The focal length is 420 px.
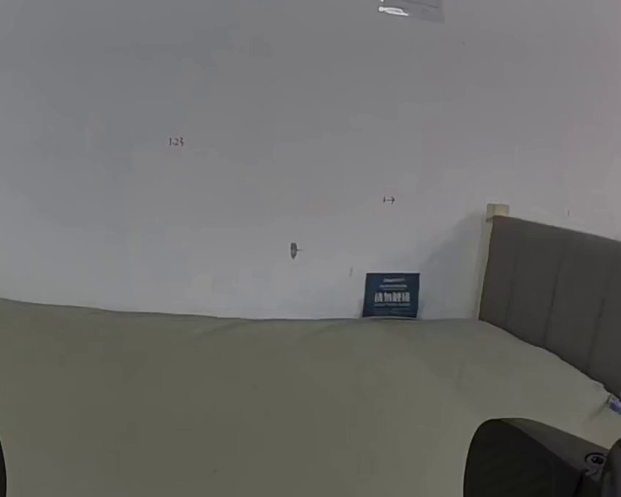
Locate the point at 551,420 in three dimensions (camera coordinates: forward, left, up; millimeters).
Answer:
(609, -422, -295)

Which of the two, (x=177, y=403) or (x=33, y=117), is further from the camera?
(x=33, y=117)

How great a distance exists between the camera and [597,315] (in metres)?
0.746

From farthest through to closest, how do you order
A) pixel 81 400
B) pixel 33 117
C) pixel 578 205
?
pixel 578 205 > pixel 33 117 > pixel 81 400

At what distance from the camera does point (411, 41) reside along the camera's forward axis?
112.6cm

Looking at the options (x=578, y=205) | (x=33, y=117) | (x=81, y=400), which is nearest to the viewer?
(x=81, y=400)

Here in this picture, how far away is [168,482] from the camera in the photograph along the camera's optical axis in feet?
1.475

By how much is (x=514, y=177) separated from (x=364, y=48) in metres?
0.642

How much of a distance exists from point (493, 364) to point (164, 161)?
3.108 feet

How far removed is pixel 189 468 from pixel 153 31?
104.4 cm

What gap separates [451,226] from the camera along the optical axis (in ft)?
4.094

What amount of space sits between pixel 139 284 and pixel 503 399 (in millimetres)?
931

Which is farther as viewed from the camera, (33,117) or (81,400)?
(33,117)

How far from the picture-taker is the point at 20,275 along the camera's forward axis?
39.32 inches

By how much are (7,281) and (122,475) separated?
2.864ft

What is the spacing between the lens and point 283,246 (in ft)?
3.763

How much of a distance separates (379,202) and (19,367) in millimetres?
991

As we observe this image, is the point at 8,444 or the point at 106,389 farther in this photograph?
the point at 106,389

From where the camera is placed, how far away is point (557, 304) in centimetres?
87.5

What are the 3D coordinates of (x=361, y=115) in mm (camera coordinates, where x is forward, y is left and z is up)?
(1132, -150, 370)

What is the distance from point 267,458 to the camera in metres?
0.531

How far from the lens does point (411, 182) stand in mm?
1197

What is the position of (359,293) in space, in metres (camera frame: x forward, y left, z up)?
(1.219, -0.146, -0.132)
